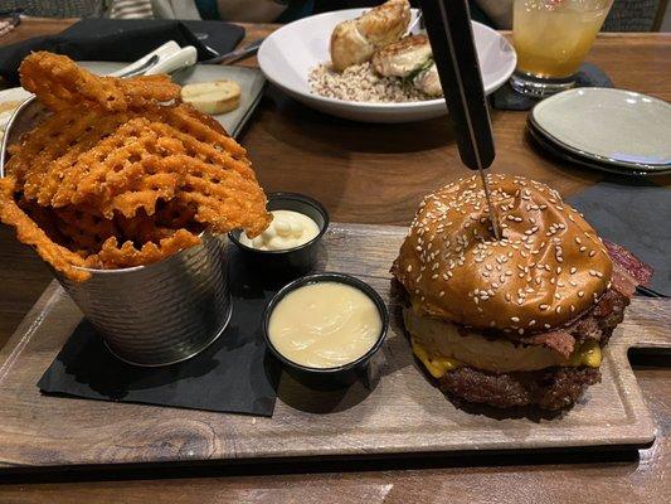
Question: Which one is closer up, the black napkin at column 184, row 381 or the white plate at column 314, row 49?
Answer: The black napkin.

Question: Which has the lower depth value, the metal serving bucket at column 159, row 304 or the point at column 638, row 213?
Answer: The metal serving bucket at column 159, row 304.

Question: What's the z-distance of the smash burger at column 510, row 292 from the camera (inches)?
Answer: Around 16.1 in.

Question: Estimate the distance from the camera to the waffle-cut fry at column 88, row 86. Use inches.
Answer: Around 15.9 in.

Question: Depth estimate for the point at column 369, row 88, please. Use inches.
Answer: Around 26.3 in.

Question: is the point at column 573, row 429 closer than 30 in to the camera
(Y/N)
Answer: Y.

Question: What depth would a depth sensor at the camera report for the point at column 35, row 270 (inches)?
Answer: Around 20.5 in.

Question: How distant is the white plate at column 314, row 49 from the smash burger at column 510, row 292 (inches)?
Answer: Around 16.5 in.

